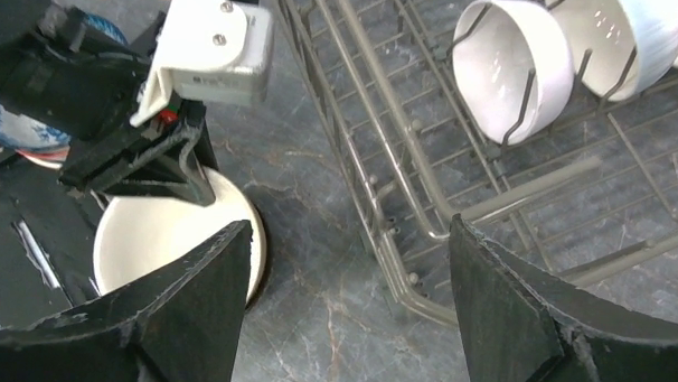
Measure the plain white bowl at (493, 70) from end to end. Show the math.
True size ~ 10.5 cm
Edge pixels: (478, 0), (544, 126)
Apparent size = sqrt((544 - 478)**2 + (126 - 0)**2) = 142 px
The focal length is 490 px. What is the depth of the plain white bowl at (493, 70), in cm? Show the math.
Distance = focal length * true size / apparent size = 490 * 10.5 / 142 = 36.2 cm
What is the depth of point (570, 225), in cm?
40.3
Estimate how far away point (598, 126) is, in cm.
43.4
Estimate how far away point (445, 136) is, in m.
0.434
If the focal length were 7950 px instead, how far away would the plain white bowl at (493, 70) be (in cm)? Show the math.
Distance = focal length * true size / apparent size = 7950 * 10.5 / 142 = 587.9 cm
